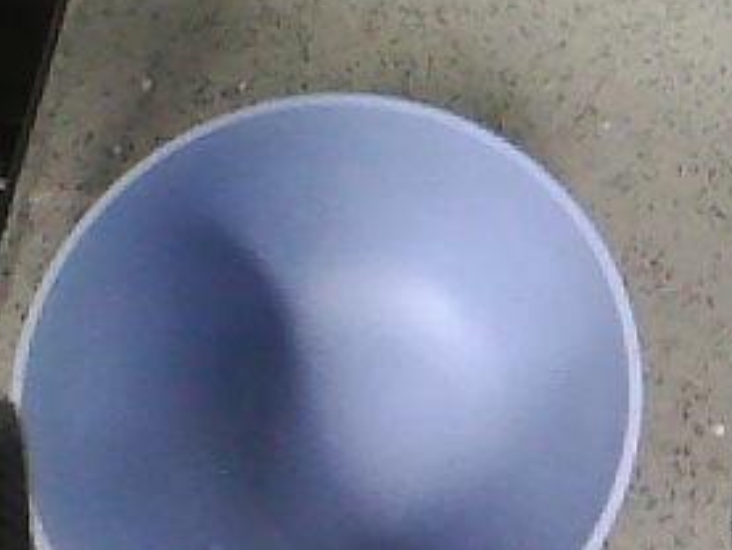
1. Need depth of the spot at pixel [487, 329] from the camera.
Roughly 35.4 cm
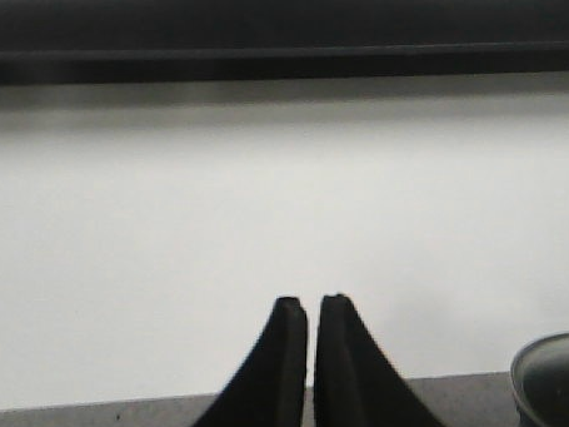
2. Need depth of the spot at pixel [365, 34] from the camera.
Roughly 44.3 cm
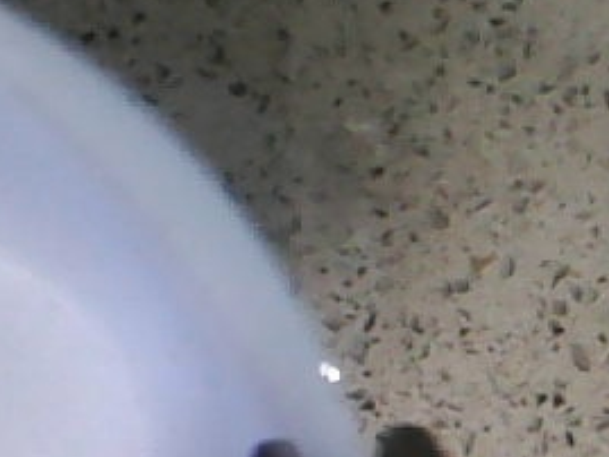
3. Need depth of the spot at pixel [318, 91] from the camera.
Roughly 16.6 cm
